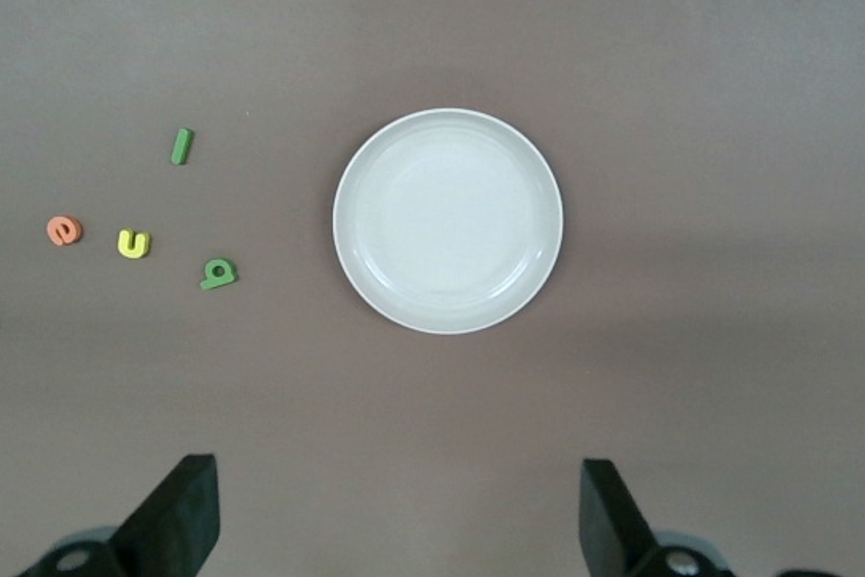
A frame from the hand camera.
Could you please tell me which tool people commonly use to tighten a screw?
A screwdriver
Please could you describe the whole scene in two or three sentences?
A round, empty white plate sits near the middle of a plain grayish-brown surface. To its left are four small letter-shaped pieces in green, orange and yellow. Two dark gripper fingers reach in from the bottom of the view.
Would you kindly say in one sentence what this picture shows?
A round white plate and a few small colorful letter shapes lie on a plain surface, with two dark gripper fingers at the bottom edge.
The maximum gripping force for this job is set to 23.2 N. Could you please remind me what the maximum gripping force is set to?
The maximum gripping force is set to 23.2 N.
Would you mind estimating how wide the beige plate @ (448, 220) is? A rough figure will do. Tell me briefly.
200 millimeters or so.
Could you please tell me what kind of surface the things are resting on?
A plain, flat grayish-brown surface
